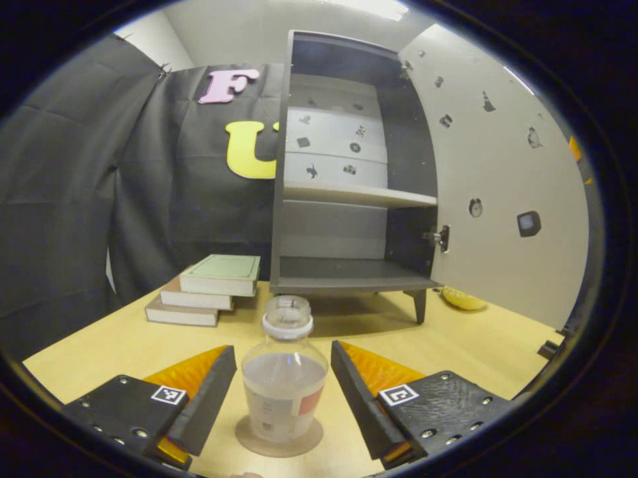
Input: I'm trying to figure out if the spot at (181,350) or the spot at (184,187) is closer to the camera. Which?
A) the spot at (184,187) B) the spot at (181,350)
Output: B)
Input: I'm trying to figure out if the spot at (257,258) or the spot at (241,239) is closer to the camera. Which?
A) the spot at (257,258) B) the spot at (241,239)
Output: A)
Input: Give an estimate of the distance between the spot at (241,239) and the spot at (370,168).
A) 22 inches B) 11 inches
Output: A)
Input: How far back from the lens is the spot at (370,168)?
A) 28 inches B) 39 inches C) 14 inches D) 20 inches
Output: A)
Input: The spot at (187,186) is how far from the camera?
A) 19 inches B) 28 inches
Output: B)
